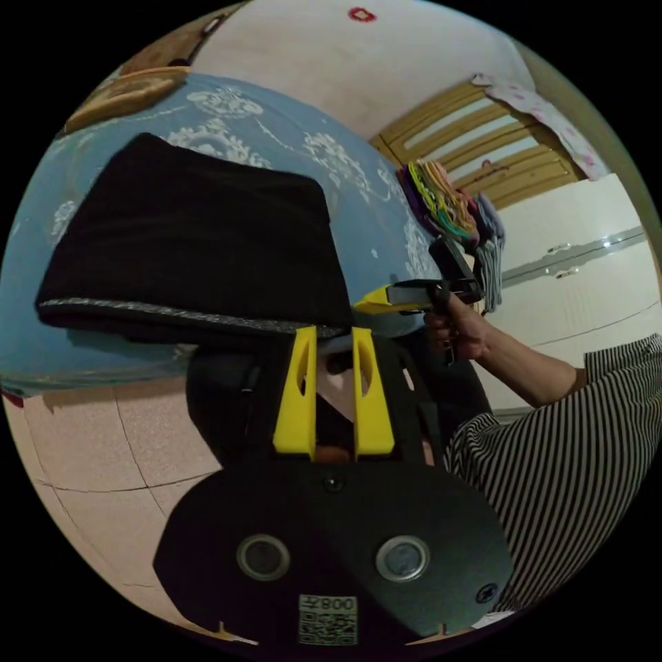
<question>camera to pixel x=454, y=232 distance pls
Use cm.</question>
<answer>About 109.5 centimetres from the camera.</answer>
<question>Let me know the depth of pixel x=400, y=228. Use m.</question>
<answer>Pixel x=400, y=228 sits about 0.826 metres away.</answer>
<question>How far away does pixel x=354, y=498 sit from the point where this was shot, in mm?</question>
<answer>The camera is 44 millimetres from pixel x=354, y=498.</answer>
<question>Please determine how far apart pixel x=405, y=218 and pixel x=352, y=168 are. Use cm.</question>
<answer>They're about 40.7 centimetres apart.</answer>
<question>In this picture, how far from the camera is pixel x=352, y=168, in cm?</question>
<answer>68.5 centimetres or so.</answer>
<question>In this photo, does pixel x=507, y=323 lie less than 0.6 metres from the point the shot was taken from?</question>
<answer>No.</answer>
